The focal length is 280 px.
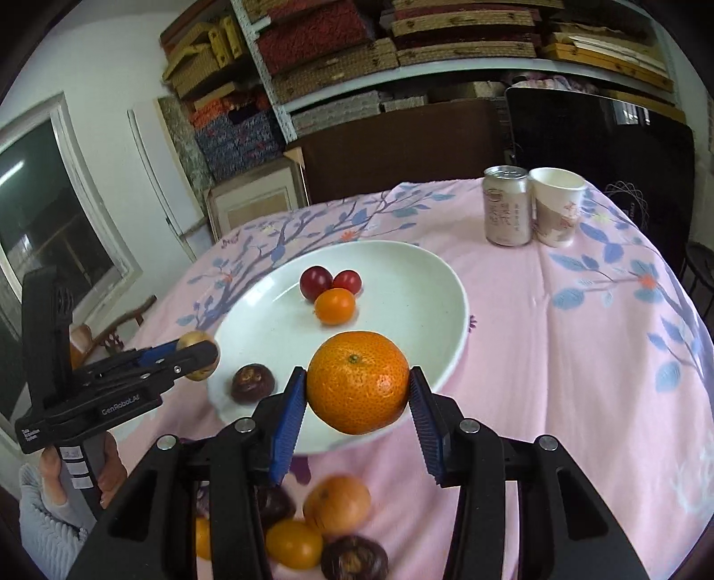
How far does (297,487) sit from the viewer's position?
16.7 cm

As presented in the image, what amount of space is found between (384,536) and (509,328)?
19.3 centimetres

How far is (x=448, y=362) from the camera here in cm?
17.5

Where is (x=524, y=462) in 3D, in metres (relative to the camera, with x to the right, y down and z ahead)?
(0.050, 0.048, 0.062)

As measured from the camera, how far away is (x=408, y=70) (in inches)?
28.92

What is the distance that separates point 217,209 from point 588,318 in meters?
1.567

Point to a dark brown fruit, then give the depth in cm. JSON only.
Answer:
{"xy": [252, 383], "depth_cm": 21.6}

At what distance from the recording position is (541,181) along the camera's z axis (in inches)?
9.06

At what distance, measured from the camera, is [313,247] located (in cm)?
43.7

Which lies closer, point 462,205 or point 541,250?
point 541,250

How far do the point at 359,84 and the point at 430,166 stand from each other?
0.442m

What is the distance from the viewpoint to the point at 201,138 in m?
1.176

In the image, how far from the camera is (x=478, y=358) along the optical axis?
0.207 m

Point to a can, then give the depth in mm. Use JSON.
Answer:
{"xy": [508, 206], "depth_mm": 265}

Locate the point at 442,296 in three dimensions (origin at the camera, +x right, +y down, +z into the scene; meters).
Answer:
(0.077, -0.007, 0.244)

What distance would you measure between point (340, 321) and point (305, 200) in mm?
989

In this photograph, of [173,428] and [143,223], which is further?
[143,223]

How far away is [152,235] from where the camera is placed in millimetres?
1076

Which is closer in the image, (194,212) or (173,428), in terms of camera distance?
(173,428)

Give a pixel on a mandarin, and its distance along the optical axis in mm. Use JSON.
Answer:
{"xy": [358, 382], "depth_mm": 104}
